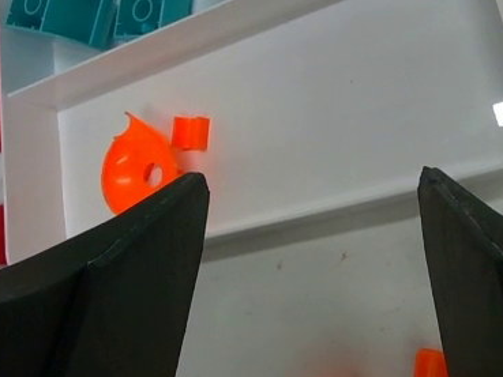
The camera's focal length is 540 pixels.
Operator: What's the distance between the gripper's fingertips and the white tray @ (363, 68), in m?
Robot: About 0.106 m.
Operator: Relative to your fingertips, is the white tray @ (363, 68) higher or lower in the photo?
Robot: In the photo, the white tray @ (363, 68) appears higher than the fingertips.
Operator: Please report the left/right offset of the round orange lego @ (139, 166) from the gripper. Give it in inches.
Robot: Should be 3.6 in left.
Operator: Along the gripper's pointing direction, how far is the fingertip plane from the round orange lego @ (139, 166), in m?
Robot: About 0.072 m, forward only.
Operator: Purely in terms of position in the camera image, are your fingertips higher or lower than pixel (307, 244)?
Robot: In the camera image, the fingertips appear higher than pixel (307, 244).
